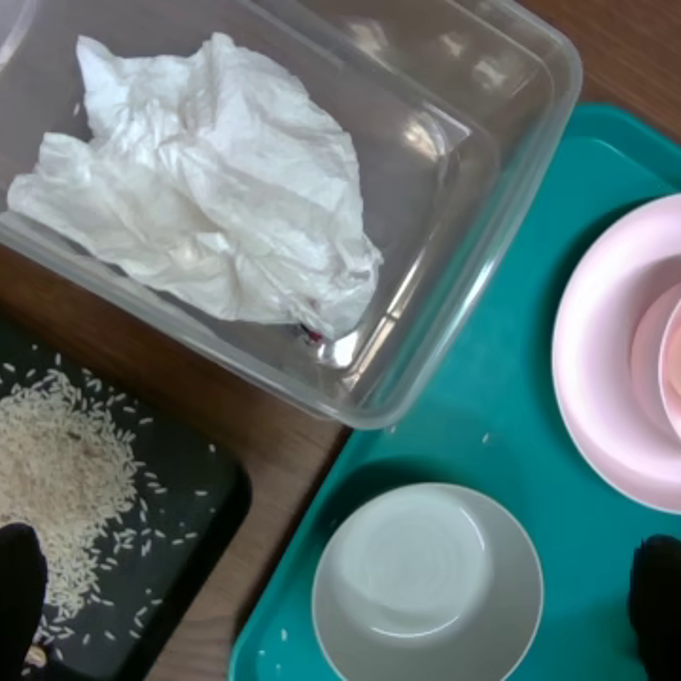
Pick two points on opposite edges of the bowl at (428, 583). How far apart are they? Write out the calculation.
Physical size ≈ 12.6 cm
Edge pixels: (314, 582), (541, 582)
Apparent size = 541 − 314 = 227 px
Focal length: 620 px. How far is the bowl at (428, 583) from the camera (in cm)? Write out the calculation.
Distance from the camera = focal length × physical size ÷ apparent size = 620 × 12.6 ÷ 227 = 34.4 cm
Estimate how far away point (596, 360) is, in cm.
36.0
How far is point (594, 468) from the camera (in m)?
0.351
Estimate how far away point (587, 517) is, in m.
0.371
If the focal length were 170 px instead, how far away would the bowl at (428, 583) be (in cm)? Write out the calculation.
Distance from the camera = focal length × physical size ÷ apparent size = 170 × 12.6 ÷ 227 = 9.4 cm
